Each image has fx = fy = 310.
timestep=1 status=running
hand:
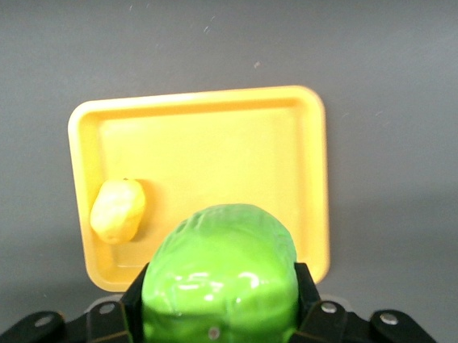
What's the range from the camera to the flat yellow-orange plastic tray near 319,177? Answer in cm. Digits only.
39.3

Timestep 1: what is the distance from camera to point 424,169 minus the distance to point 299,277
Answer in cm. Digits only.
26.5

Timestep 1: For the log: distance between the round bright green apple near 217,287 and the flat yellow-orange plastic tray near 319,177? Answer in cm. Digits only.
31.0

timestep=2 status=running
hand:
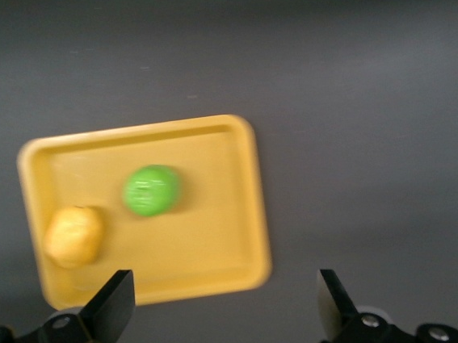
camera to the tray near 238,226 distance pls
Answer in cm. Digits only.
48.9

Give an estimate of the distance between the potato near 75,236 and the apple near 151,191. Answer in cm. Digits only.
12.4

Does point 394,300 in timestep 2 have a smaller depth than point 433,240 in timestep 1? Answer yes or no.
no

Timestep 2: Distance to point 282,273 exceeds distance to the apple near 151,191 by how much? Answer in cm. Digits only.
7.3

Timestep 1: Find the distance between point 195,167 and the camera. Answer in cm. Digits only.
42.5

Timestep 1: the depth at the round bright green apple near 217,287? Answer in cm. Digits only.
10.9

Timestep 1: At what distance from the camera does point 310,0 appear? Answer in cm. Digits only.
38.7

